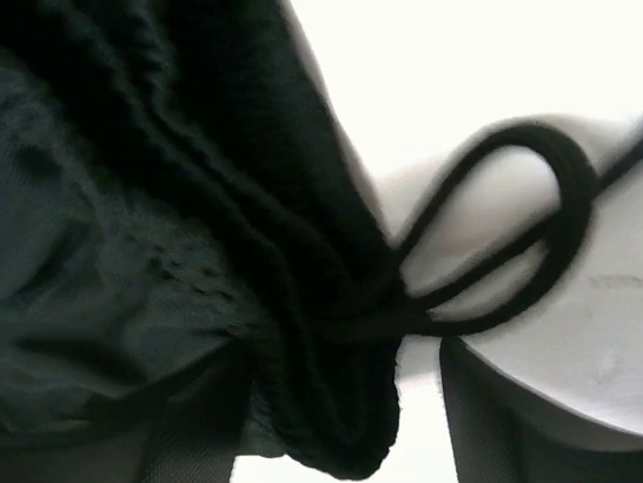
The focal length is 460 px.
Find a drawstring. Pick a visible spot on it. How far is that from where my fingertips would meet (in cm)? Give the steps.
Where the fingertips would meet: pixel (347, 341), depth ≈ 14.9 cm
Drawstring: pixel (362, 318), depth ≈ 12.6 cm
Forward = object depth - fingertip depth = 12.6 - 14.9 = -2.3 cm
Right of the fingertips ≈ 0.5 cm
Down from the fingertips ≈ -0.9 cm
Distance = √(forward² + right² + down²) = √((-2.3)² + 0.5² + (-0.9)²) = 2.5 cm
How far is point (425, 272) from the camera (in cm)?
13.1
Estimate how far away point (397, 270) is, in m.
0.122
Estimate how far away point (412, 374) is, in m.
0.165
